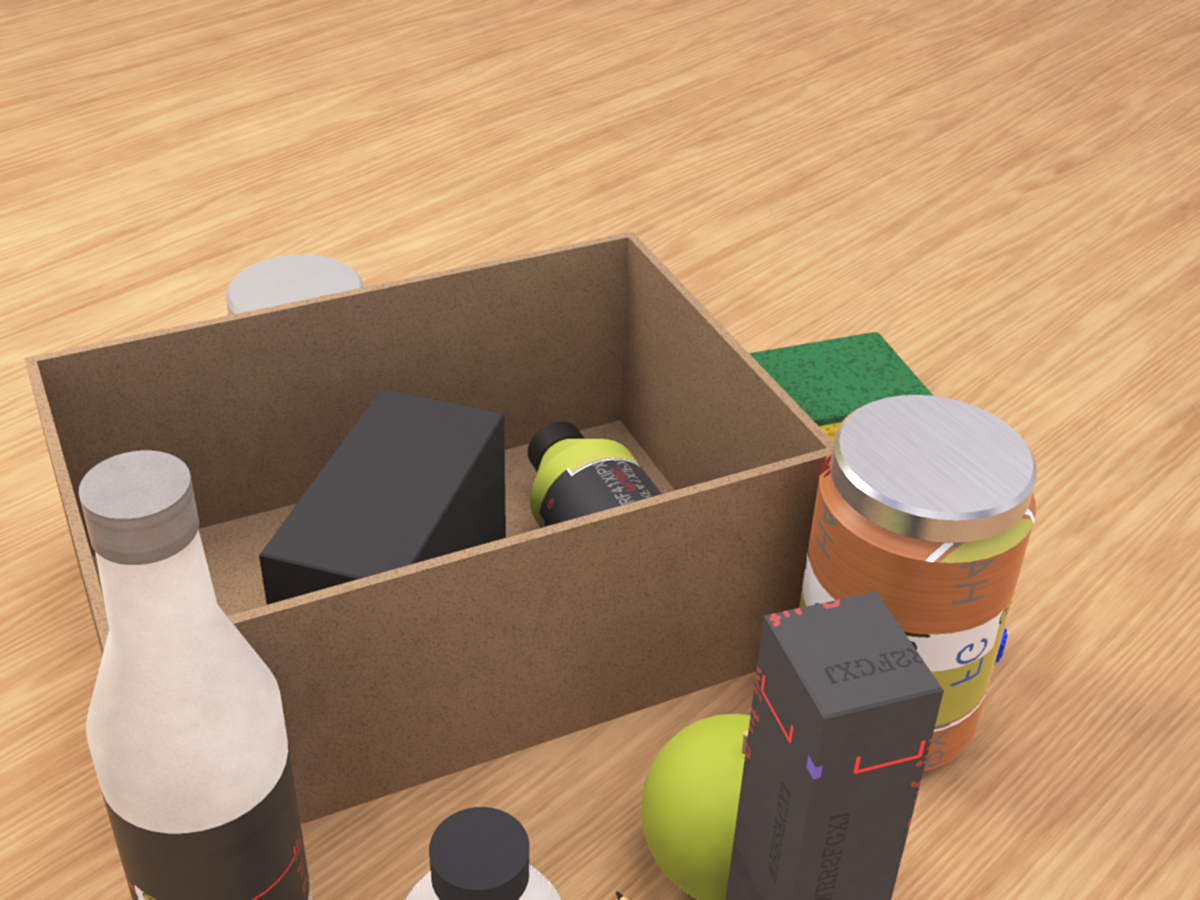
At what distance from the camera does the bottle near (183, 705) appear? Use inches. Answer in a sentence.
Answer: The distance from the camera to the bottle near (183, 705) is 17.0 inches.
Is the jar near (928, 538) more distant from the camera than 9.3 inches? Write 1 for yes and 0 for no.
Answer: 1
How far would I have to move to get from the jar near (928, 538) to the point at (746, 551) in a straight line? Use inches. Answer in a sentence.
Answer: The point at (746, 551) lies at a distance from the jar near (928, 538) of about 3.8 inches.
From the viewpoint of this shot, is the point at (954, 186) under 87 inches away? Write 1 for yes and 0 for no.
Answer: 1
